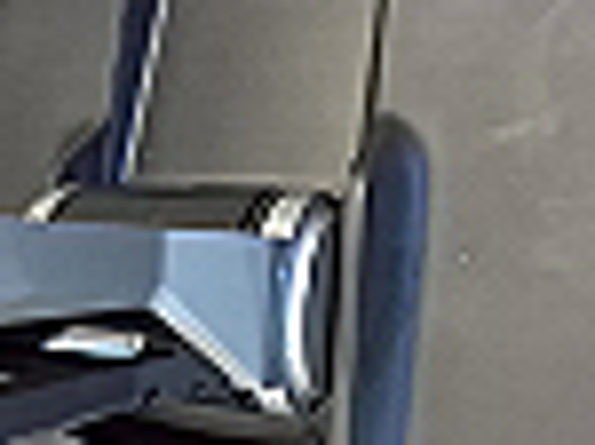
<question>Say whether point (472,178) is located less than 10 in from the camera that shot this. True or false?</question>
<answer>false</answer>
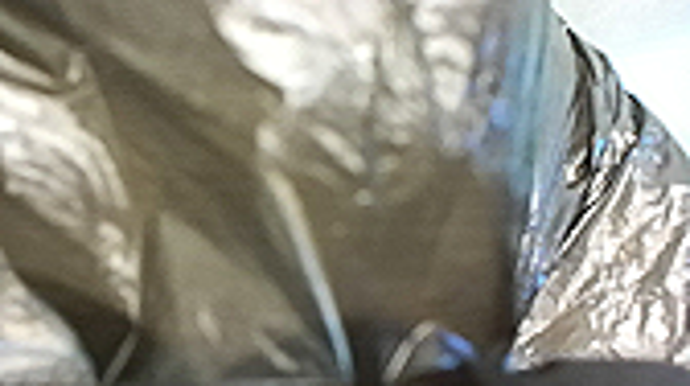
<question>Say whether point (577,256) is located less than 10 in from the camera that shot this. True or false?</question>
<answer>true</answer>
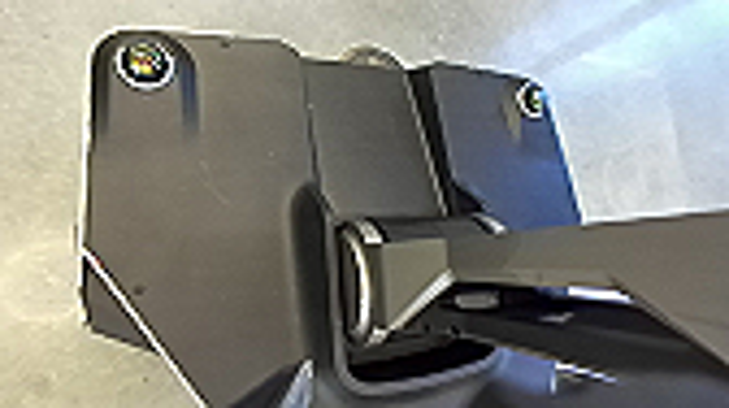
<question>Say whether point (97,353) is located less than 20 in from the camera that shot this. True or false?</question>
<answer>false</answer>
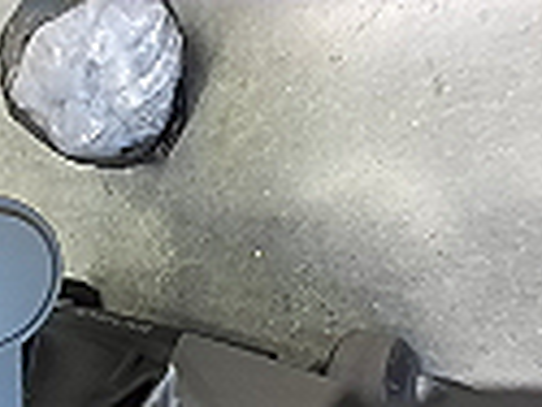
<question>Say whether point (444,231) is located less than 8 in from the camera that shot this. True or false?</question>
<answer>false</answer>
